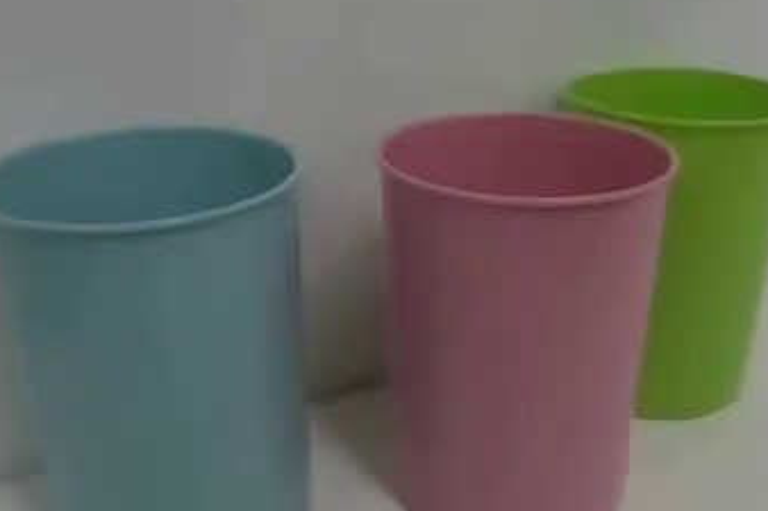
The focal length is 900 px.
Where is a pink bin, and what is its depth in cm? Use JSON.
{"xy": [523, 330], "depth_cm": 45.5}
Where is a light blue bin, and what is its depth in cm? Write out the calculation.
Pixel: (157, 364)
Edge pixels: (15, 371), (303, 355)
Span in pixels = sqrt((303 - 15)^2 + (371 - 355)^2) = 288 px
Actual span: about 14.7 cm
Depth = focal length * actual span / span in pixels = 900 * 14.7 / 288 = 45.9 cm
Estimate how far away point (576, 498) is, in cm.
51.9
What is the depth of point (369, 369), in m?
0.684
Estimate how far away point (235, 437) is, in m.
0.464
